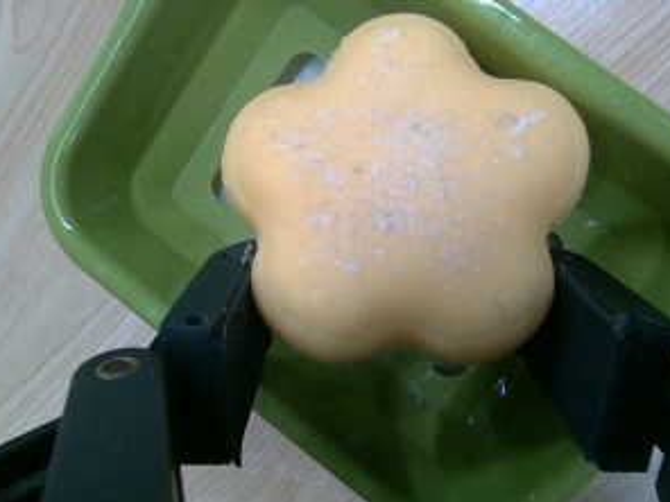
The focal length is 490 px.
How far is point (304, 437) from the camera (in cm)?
10.1
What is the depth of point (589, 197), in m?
0.112
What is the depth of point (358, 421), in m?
0.110
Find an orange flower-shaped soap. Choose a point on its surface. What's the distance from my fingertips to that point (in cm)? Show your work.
Where the fingertips would meet: at (388, 280), depth ≈ 11.2 cm
Orange flower-shaped soap: at (406, 172), depth ≈ 7.0 cm
Ahead = object depth − fingertip depth = 7.0 − 11.2 = -4.2 cm
Right of the fingertips ≈ -0.1 cm
Down from the fingertips ≈ -1.6 cm
Straight-line distance = √(ahead² + right² + down²) = √((-4.2)² + (-0.1)² + (-1.6)²) = 4.5 cm
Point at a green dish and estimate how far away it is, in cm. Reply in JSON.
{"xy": [451, 451], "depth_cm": 11.5}
